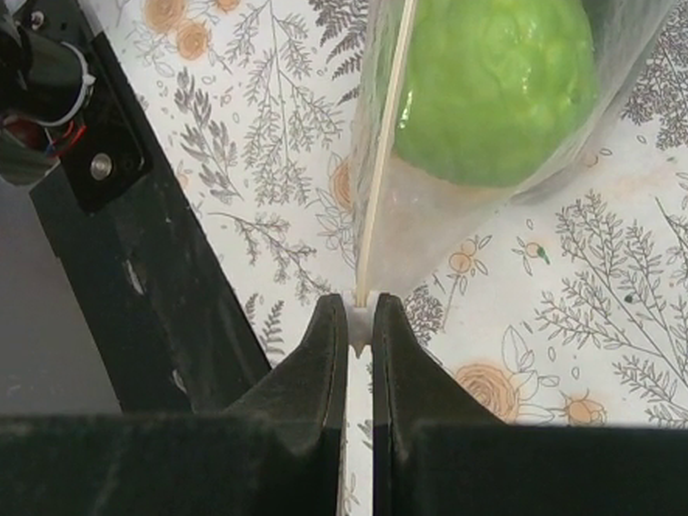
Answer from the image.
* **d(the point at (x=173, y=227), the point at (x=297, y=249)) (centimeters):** 10.2
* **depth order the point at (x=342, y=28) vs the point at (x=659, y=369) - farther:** point at (x=342, y=28)
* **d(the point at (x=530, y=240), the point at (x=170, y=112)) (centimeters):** 27.2
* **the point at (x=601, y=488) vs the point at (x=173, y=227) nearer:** point at (x=601, y=488)
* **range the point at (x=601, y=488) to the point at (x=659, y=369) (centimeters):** 31.5
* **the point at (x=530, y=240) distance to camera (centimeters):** 33.7
